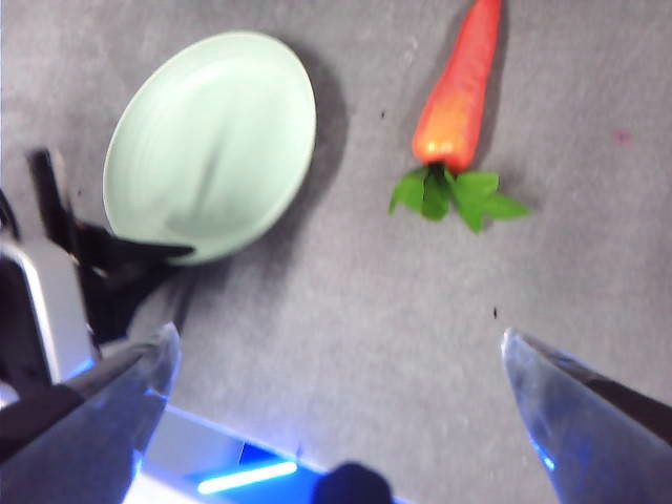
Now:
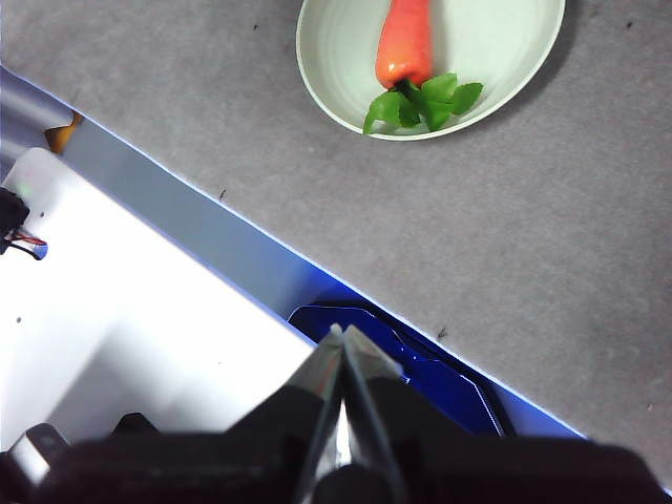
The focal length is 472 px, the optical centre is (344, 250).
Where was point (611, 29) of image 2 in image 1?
[369, 123]
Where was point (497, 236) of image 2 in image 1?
[325, 335]
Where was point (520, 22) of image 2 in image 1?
[295, 136]
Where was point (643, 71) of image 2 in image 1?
[403, 154]
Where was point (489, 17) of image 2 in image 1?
[270, 136]
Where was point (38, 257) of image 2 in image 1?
out of view
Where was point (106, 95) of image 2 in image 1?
out of view
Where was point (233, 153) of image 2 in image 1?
hidden
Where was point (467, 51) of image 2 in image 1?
[260, 171]
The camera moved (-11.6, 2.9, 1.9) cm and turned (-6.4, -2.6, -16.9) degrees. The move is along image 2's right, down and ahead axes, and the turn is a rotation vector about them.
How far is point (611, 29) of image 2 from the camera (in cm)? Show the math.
Match in image 1: (369, 123)
Lens distortion: small
With the camera's turn undone = (369, 123) rotated by (6.4, 2.6, 16.9) degrees = (437, 81)
Parallax in x = 437 - 611 = -174 px
Pixels from centre = 437 - 344 = 93 px
Depth = (focal length × move right - pixels from centre × move ahead) / parallax = (472 × (-11.6) - 93 × 1.9) / (-174) = (-5475.2 - 176.7) / (-174) = -5651.9 / (-174) = 32.5 cm
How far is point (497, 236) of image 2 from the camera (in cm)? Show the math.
Match in image 1: (325, 335)
Lens distortion: small
With the camera's turn undone = (325, 335) rotated by (6.4, 2.6, 16.9) degrees = (330, 276)
Parallax in x = 330 - 497 = -167 px
Pixels from centre = 330 - 344 = -14 px
Depth = (focal length × move right - pixels from centre × move ahead) / parallax = (472 × (-11.6) - (-14) × 1.9) / (-167) = (-5475.2 - (-26.6)) / (-167) = -5448.6 / (-167) = 32.6 cm
